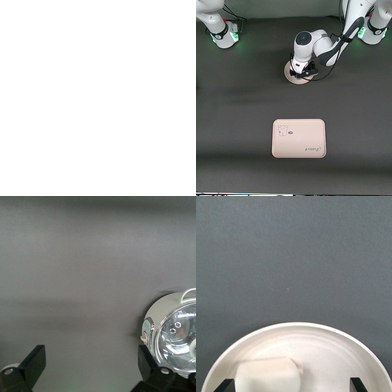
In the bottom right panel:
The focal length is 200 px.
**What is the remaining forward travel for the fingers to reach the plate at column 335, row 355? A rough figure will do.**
About 5 centimetres.

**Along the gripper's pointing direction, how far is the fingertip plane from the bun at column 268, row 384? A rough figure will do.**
About 4 centimetres.

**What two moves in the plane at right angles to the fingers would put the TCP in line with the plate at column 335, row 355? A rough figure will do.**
4 centimetres right, 2 centimetres up.

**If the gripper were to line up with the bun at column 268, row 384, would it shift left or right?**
Left.

